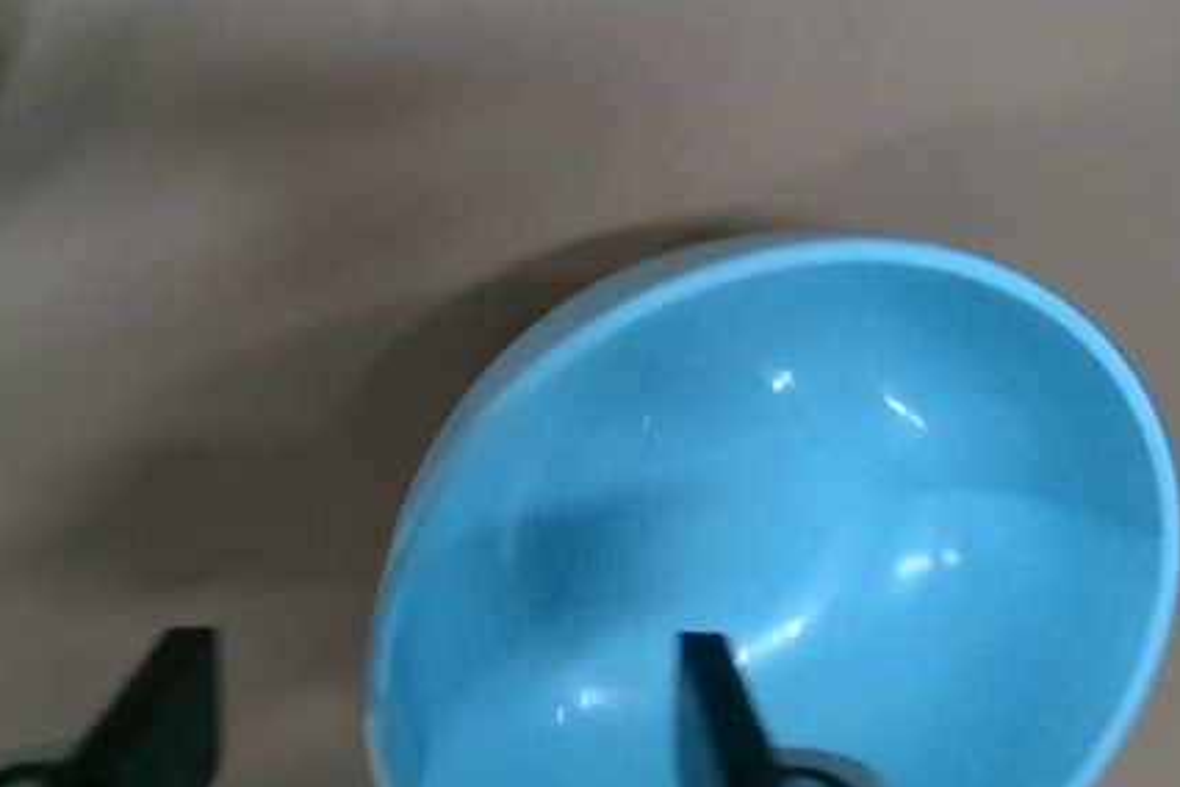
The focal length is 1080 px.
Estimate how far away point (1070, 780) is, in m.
0.193
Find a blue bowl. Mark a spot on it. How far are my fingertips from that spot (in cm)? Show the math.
Where the fingertips would meet: pixel (448, 678), depth ≈ 16.4 cm
Blue bowl: pixel (837, 514), depth ≈ 21.8 cm
Ahead = object depth - fingertip depth = 21.8 - 16.4 = 5.4 cm
Right of the fingertips ≈ 7.6 cm
Down from the fingertips ≈ -1.3 cm
Total distance = √(ahead² + right² + down²) = √(5.4² + 7.6² + (-1.3)²) = 9.4 cm
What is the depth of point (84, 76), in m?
0.183
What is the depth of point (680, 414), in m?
0.207
